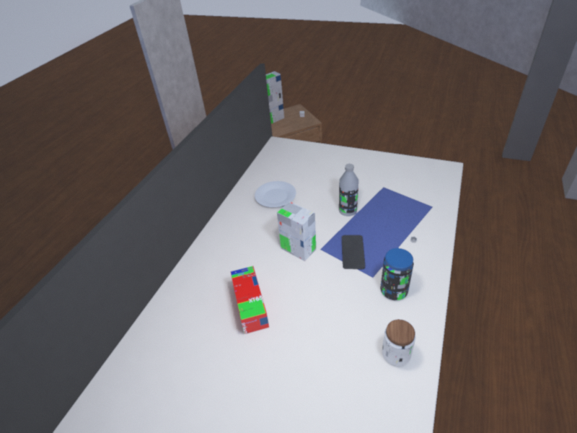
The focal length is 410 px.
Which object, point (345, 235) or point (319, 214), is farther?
point (319, 214)

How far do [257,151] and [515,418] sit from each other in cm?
151.8

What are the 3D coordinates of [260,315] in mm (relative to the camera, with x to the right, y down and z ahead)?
(-75, 266, 1115)

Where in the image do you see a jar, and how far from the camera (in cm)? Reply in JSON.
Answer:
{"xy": [398, 342], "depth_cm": 98.6}

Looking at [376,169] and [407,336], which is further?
[376,169]

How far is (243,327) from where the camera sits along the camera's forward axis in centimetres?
113.2

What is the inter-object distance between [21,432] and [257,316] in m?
0.579

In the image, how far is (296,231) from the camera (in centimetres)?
126.8

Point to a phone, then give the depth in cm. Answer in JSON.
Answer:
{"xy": [353, 252], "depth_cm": 134.3}

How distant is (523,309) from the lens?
201.8 cm

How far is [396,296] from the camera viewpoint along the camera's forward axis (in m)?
1.181

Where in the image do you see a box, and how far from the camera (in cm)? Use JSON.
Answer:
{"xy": [297, 230], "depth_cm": 126.3}

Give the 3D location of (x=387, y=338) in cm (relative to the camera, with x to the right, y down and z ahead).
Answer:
(24.2, 29.7, 100.9)

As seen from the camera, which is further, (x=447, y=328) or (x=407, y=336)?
(x=447, y=328)

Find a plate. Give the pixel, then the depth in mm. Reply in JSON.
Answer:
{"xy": [275, 193], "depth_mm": 1604}

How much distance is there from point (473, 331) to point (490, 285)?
1.042 ft

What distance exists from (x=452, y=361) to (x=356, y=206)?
0.920 meters

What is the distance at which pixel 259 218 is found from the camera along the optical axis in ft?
4.956

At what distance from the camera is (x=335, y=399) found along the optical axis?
1.002m

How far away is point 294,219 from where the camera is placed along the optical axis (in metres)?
1.250

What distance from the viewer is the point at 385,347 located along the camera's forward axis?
1034 millimetres
